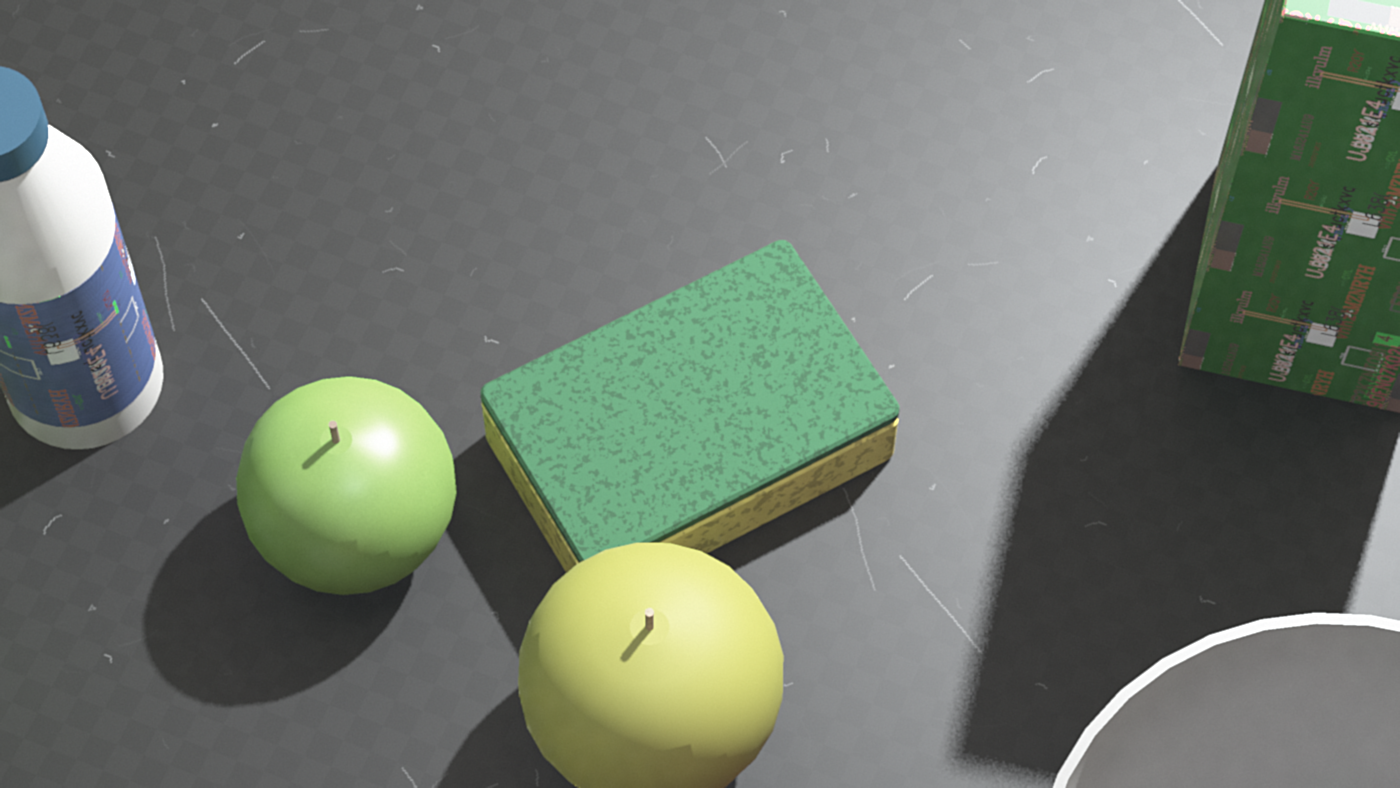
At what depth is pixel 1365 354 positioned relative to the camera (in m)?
0.949

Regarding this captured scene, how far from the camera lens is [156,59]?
40.78 inches

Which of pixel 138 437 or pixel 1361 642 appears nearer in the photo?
pixel 1361 642

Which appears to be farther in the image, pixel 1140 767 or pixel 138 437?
pixel 138 437

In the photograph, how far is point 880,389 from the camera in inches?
37.10

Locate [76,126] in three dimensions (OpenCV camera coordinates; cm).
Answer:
(-20.7, -8.9, 102.3)

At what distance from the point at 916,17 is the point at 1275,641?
28.1 centimetres

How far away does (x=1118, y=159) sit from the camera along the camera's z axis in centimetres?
101.9

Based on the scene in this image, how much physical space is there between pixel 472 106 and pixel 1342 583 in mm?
324

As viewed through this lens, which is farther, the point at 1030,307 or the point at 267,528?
the point at 1030,307

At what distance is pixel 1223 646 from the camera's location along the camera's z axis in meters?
0.859

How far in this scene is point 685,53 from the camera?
1.038 meters

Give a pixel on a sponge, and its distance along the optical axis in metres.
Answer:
(692, 414), 0.938 metres

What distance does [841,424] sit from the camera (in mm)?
937

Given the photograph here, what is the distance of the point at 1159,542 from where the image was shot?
3.129 feet

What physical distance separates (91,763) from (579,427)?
6.96 inches

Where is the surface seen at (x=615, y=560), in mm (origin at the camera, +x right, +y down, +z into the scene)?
(-24, 48, 881)

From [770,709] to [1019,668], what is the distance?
9.5cm
